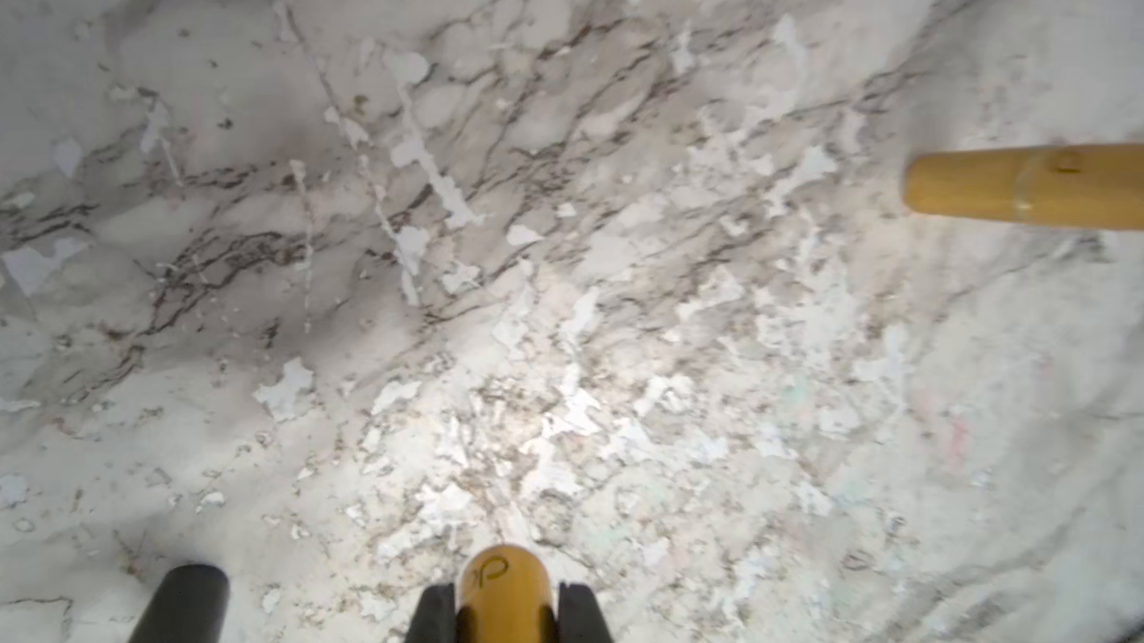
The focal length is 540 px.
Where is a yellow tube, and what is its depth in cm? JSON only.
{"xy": [1086, 186], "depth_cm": 12.9}
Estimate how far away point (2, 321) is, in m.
0.122
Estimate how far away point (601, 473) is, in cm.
16.7
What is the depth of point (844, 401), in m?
0.184
